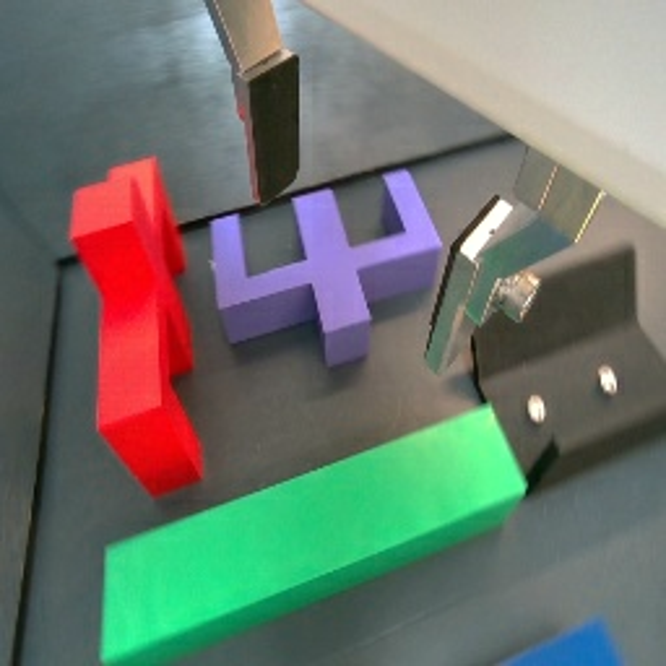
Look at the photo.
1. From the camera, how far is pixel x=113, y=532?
Roughly 23.0 cm.
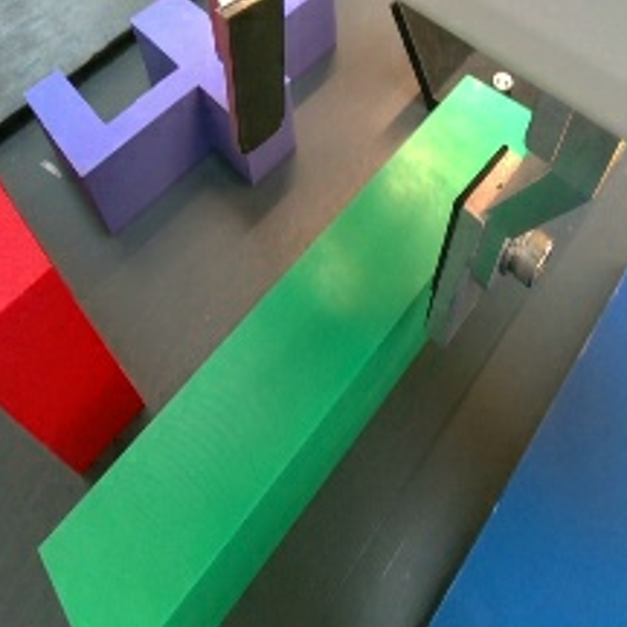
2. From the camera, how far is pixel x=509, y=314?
Roughly 18.2 cm.
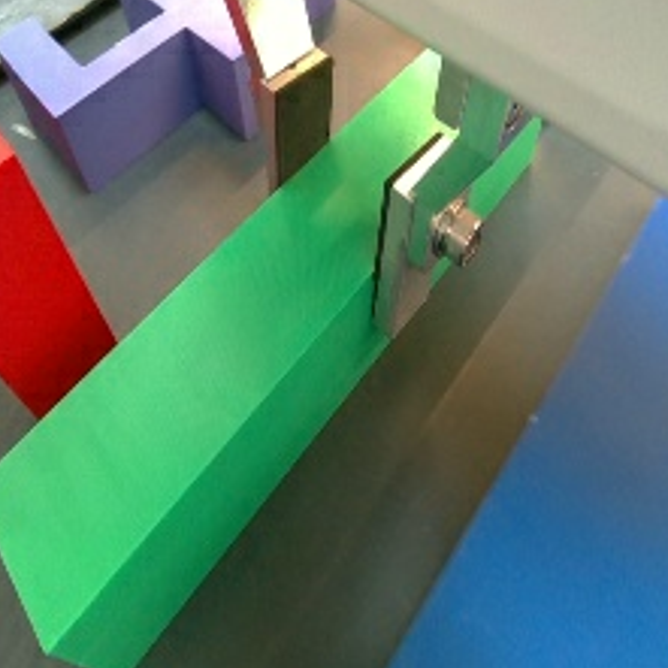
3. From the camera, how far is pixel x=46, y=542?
Roughly 9.4 cm.
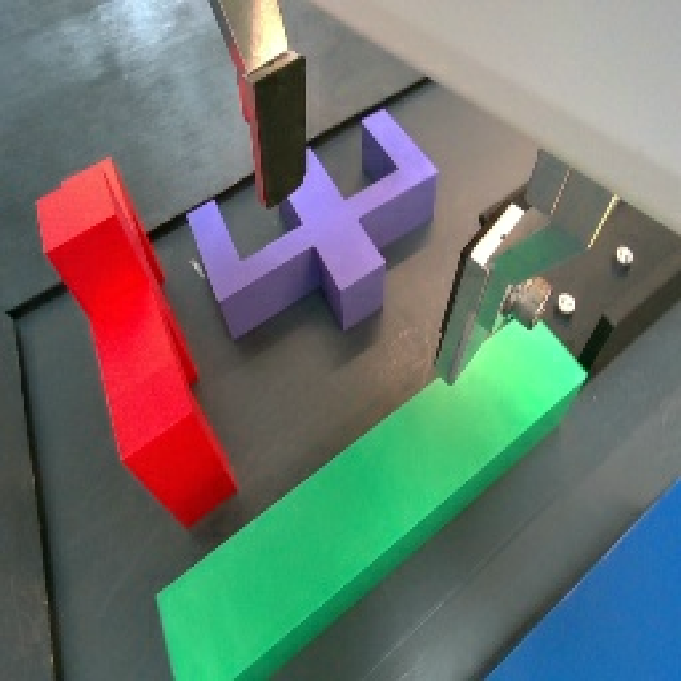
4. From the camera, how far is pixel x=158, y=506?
Roughly 22.1 cm.
